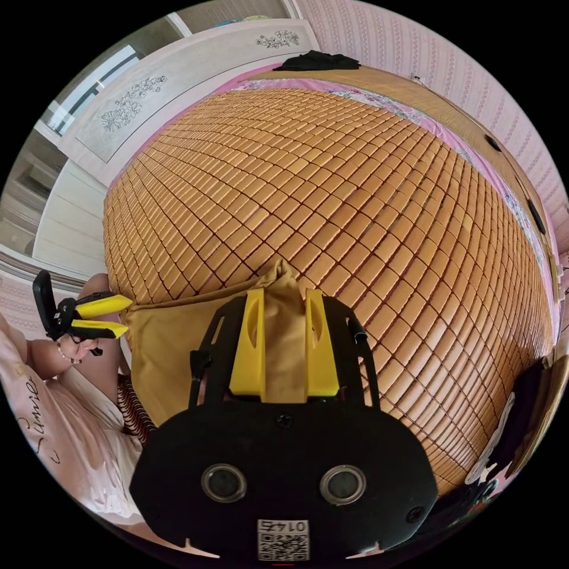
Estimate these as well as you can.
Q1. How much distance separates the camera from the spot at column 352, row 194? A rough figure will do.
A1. 18 centimetres

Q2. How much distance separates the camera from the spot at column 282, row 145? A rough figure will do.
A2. 22 centimetres

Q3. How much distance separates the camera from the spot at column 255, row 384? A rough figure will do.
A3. 6 centimetres

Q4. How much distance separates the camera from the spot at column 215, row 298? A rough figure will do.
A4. 19 centimetres

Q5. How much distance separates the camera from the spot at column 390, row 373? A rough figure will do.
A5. 14 centimetres

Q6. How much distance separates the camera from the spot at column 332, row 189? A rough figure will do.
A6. 19 centimetres

